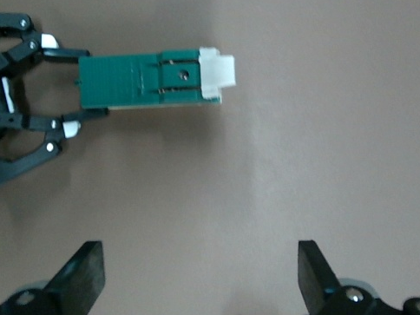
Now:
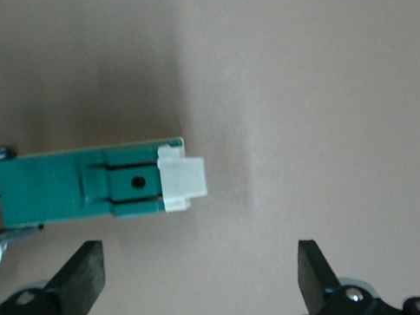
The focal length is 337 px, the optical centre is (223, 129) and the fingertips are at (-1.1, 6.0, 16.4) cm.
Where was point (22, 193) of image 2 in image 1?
[96, 81]
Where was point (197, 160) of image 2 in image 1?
[229, 57]
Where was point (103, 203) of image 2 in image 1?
[154, 94]
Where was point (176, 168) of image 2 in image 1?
[213, 63]
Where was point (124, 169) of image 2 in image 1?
[173, 64]
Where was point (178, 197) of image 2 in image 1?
[212, 85]
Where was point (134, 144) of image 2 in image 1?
[181, 49]
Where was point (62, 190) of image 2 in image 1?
[125, 81]
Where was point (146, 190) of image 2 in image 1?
[188, 81]
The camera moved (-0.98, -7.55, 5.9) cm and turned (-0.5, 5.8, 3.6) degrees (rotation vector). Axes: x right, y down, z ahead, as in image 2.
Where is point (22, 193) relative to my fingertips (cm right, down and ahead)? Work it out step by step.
Same point in image 1: (96, 81)
Lens distortion: small
Without the rotation = (96, 81) rotated by (0.5, -5.8, -3.6) degrees = (52, 85)
Parallax in y = 85 - 193 = -108 px
Pixels from centre = 85 - 129 = -44 px
Depth = (focal length * move down - pixels from centre * move ahead) / parallax = (337 * (-7.55) - (-44) * 5.9) / (-108) = (-2544.35 - (-259.6)) / (-108) = -2284.75 / (-108) = 21.2 cm
Right of the camera ~ -12.9 cm
Down from the camera ~ 4.0 cm
From the fingertips = (right, down, depth) - fingertips = (-12.9, 4.0, 21.2) - (-1.1, 6.0, 16.4) = (-11.8, -2.0, 4.8) cm
Between the fingers? no
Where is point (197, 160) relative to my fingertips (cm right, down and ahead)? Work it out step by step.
Same point in image 1: (229, 57)
Lens distortion: small
Without the rotation = (229, 57) rotated by (0.5, -5.8, -3.6) degrees = (190, 54)
Parallax in y = 54 - 160 = -106 px
Pixels from centre = 54 - 129 = -75 px
Depth = (focal length * move down - pixels from centre * move ahead) / parallax = (337 * (-7.55) - (-75) * 5.9) / (-106) = (-2544.35 - (-442.5)) / (-106) = -2101.85 / (-106) = 19.8 cm
Right of the camera = (x - centre x) * depth / focal length = (197 - 223) * 19.8 / 337 = -1.5 cm
Down from the camera = (y - centre y) * depth / focal length = (160 - 129) * 19.8 / 337 = 1.8 cm
From the fingertips = (right, down, depth) - fingertips = (-1.5, 1.8, 19.8) - (-1.1, 6.0, 16.4) = (-0.4, -4.2, 3.4) cm
Between the fingers? no
